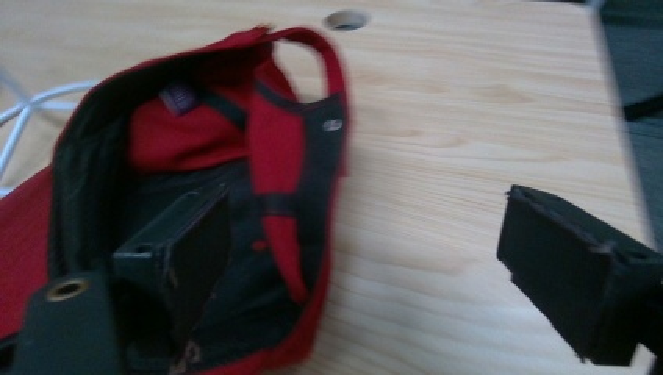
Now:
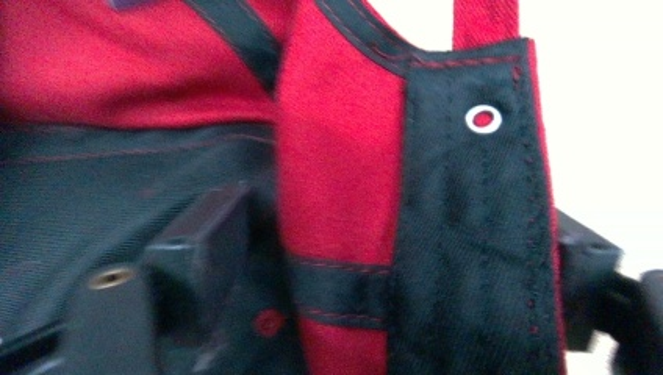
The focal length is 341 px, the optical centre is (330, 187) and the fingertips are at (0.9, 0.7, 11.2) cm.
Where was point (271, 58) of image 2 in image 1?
[247, 122]
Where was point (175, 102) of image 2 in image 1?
[207, 153]
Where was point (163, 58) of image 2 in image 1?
[198, 133]
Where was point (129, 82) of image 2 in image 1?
[184, 147]
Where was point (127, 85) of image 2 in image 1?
[184, 148]
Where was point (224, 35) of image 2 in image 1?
[225, 117]
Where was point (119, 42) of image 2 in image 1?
[178, 130]
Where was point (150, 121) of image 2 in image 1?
[196, 165]
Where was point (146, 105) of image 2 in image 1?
[194, 157]
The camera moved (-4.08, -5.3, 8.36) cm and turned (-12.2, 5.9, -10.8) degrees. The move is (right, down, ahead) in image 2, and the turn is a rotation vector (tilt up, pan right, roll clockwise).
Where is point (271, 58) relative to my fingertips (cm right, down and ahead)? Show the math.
In image 1: (247, 122)
Lens distortion: small
Corrected for the turn = (247, 122) rotated by (12.2, -5.9, 10.8) degrees = (224, 19)
Parallax in x = 224 − 271 = -47 px
Pixels from centre = 224 − 330 = -106 px
Depth = (focal length × move right − pixels from centre × move ahead) / parallax = (341 × (-4.08) − (-106) × 8.36) / (-47) = (-1391.28 − (-886.16)) / (-47) = -505.12 / (-47) = 10.7 cm
Right of the camera = (x − centre x) × depth / focal length = (271 − 330) × 10.7 / 341 = -1.9 cm
Down from the camera = (y − centre y) × depth / focal length = (58 − 187) × 10.7 / 341 = -4.0 cm
Offset = (right, down, depth) − fingertips = (-1.9, -4.0, 10.7) − (0.9, 0.7, 11.2) = (-2.8, -4.7, -0.5) cm
Between the fingers? no
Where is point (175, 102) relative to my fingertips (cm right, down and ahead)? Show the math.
In image 1: (207, 153)
Lens distortion: small
Corrected for the turn = (207, 153) rotated by (12.2, -5.9, 10.8) degrees = (174, 45)
Parallax in y = 45 − 102 = -57 px
Pixels from centre = 45 − 187 = -142 px
Depth = (focal length × move down − pixels from centre × move ahead) / parallax = (341 × (-5.3) − (-142) × 8.36) / (-57) = (-1807.3 − (-1187.12)) / (-57) = -620.18 / (-57) = 10.9 cm
Right of the camera = (x − centre x) × depth / focal length = (175 − 330) × 10.9 / 341 = -5.0 cm
Down from the camera = (y − centre y) × depth / focal length = (102 − 187) × 10.9 / 341 = -2.7 cm
Offset = (right, down, depth) − fingertips = (-5.0, -2.7, 10.9) − (0.9, 0.7, 11.2) = (-5.9, -3.4, -0.3) cm
Between the fingers? no
